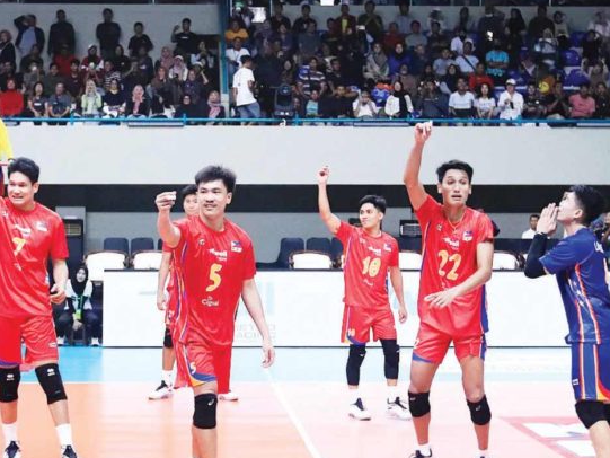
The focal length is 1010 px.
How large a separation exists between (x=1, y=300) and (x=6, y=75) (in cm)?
1529

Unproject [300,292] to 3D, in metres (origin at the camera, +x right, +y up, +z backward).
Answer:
(-0.07, -1.05, -16.66)

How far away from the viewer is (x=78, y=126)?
20.7m

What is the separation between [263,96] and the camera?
2184 centimetres

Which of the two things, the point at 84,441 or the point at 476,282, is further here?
the point at 84,441

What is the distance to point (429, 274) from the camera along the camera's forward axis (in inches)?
288

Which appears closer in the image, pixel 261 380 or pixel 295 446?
pixel 295 446

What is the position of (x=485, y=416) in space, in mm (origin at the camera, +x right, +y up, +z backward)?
(1267, -1319, -7111)

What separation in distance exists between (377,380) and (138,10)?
46.8ft

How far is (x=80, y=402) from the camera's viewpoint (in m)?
11.0

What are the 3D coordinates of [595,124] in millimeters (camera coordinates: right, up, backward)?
(6145, 2203, -21515)

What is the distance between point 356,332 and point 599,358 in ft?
12.6

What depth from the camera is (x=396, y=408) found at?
10.2m

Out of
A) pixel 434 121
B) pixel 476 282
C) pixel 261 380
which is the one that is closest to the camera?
pixel 476 282

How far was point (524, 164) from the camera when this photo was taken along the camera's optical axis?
21.4m

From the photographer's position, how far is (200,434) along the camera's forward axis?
645cm

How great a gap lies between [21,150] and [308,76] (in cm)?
639

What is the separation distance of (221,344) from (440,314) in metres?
1.60

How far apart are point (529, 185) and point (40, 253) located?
53.2 feet

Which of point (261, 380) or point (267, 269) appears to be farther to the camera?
point (267, 269)

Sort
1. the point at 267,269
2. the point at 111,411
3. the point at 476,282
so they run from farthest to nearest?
the point at 267,269, the point at 111,411, the point at 476,282

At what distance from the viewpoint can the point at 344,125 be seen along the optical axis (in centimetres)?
2119

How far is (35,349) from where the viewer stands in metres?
7.37
